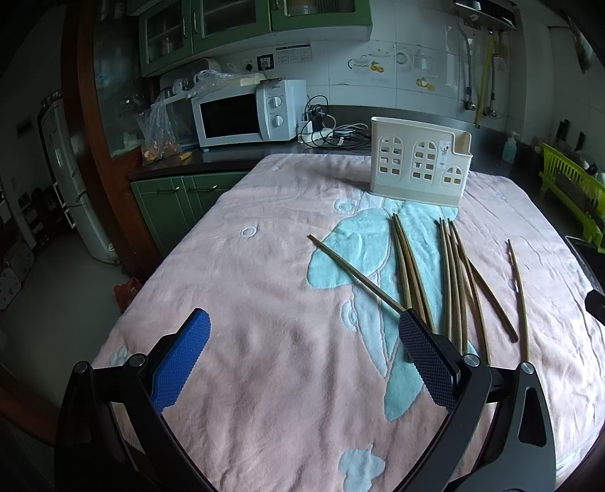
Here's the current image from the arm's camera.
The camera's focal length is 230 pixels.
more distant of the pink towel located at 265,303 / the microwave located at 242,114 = microwave
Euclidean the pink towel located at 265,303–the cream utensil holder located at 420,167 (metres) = 0.339
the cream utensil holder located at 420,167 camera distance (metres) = 0.361
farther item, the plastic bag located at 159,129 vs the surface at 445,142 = plastic bag located at 159,129
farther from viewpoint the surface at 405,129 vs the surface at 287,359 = surface at 405,129
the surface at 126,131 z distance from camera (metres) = 0.871
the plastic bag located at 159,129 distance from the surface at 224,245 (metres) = 0.970
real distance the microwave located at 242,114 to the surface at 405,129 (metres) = 0.688
